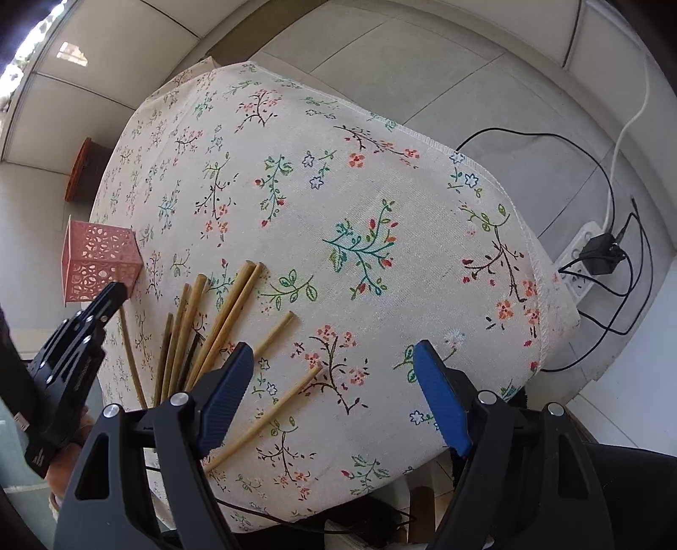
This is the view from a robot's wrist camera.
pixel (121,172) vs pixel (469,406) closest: Pixel (469,406).
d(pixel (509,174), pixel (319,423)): 43 centimeters.
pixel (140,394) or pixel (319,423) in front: Pixel (319,423).
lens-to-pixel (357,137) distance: 15 centimeters.
